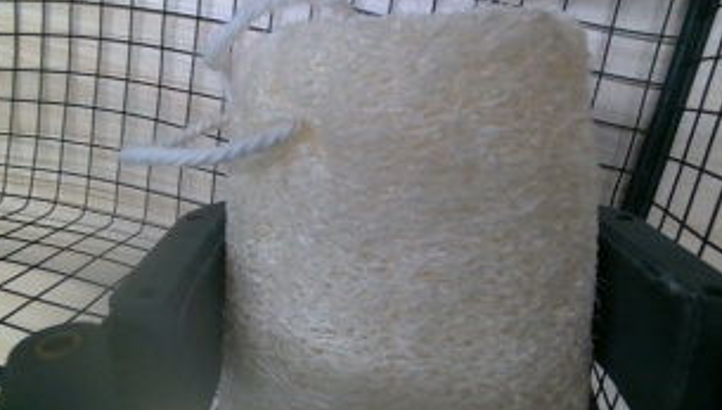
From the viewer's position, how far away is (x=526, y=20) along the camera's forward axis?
0.215 ft

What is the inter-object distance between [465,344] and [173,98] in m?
0.15

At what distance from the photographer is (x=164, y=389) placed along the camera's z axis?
6.7cm

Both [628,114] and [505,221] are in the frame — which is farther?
[628,114]

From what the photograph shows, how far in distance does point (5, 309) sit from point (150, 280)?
20.1cm

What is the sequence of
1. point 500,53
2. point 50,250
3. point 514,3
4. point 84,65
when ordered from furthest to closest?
1. point 50,250
2. point 84,65
3. point 514,3
4. point 500,53

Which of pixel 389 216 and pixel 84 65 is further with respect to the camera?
pixel 84 65

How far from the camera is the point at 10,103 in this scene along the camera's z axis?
200mm

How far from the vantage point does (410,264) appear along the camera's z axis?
69 mm

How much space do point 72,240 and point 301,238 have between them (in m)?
0.17

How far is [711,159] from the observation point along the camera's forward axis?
0.15m

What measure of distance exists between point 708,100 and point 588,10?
0.04 m

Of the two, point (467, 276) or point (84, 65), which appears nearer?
point (467, 276)

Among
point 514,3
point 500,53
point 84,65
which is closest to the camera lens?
point 500,53

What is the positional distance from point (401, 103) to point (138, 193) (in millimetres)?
158

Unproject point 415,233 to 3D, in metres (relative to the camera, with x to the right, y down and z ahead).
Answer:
(0.007, 0.004, 0.068)

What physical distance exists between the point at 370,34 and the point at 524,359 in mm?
48

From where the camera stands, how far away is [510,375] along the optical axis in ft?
0.23

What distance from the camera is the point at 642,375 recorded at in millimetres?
76

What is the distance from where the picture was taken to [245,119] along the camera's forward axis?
7.4 centimetres

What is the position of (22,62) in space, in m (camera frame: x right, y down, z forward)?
(-0.130, -0.055, 0.195)

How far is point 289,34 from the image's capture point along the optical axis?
0.229ft

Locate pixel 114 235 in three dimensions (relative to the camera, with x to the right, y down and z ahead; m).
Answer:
(-0.097, 0.012, 0.201)
